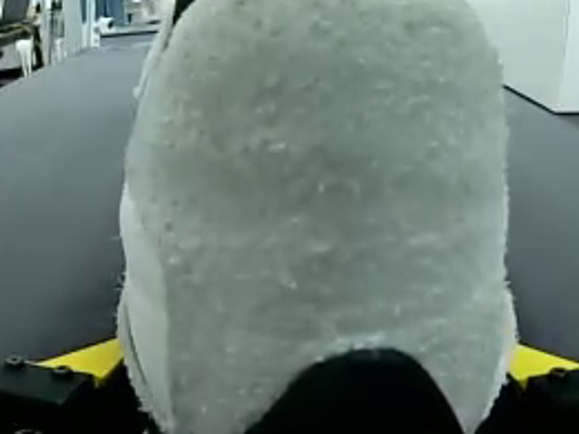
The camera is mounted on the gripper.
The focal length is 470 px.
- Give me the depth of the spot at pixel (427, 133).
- 65 mm
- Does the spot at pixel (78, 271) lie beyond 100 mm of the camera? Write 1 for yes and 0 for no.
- 1
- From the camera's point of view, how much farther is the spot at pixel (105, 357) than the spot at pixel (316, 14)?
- 37 mm
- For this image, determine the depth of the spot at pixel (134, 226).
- 77 mm
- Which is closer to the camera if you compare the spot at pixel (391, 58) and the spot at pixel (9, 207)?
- the spot at pixel (391, 58)
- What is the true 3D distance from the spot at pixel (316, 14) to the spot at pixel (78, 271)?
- 172 mm
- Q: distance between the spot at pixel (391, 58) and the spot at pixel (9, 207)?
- 259 mm
